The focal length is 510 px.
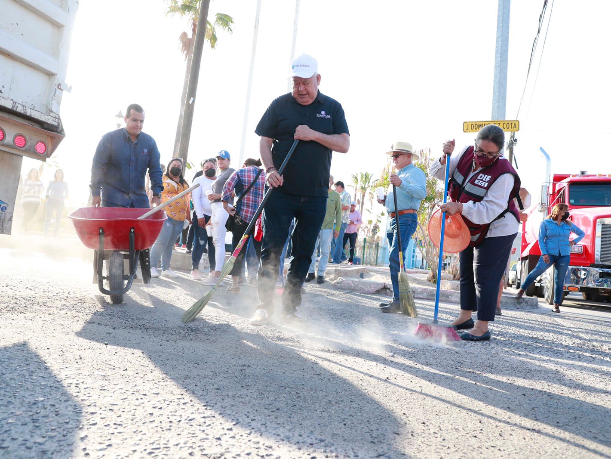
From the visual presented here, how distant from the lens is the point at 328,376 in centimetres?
272

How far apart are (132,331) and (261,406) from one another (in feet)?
5.31

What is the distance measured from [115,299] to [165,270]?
134 inches

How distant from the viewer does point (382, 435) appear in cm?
197

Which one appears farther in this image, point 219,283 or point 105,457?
point 219,283

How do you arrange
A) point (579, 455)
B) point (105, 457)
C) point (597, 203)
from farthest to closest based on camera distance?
point (597, 203) > point (579, 455) > point (105, 457)

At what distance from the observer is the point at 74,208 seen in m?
23.2

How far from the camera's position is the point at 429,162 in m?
17.5

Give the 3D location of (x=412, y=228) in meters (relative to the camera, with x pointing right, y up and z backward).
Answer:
(1.31, 0.01, -6.24)

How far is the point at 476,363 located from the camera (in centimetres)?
352

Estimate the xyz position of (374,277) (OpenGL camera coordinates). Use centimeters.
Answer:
(151, -106, -1121)

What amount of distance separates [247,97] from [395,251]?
63.2ft

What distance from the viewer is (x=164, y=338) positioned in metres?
3.29

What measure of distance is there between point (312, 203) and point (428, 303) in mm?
3947

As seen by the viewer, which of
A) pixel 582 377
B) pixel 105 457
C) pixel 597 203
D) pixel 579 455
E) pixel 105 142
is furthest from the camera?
pixel 597 203

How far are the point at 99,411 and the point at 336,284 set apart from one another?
6942 mm

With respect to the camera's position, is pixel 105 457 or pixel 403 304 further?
pixel 403 304

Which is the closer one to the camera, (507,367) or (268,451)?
(268,451)

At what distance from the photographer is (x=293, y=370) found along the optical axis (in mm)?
2777

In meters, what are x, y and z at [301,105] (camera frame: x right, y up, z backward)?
(-0.04, 1.08, -4.41)

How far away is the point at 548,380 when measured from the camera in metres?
3.20

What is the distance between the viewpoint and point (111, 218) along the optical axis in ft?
15.2

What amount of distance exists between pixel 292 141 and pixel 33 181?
10636mm
